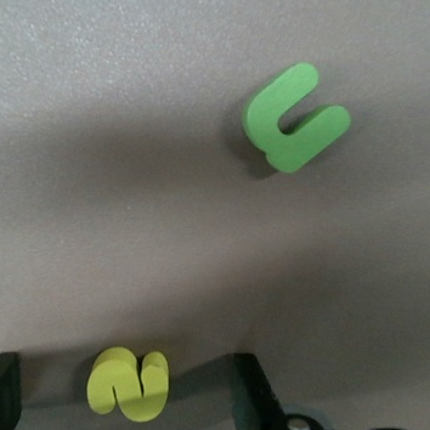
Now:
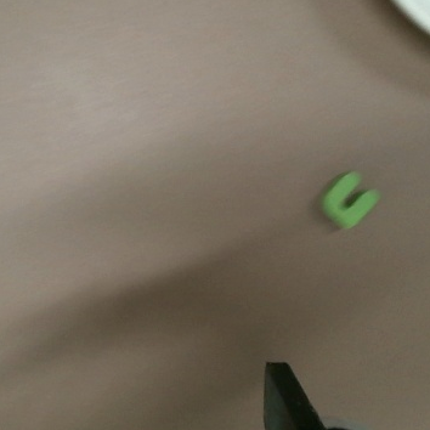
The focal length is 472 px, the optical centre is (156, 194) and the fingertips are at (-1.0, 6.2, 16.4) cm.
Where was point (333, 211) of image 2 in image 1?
[265, 136]
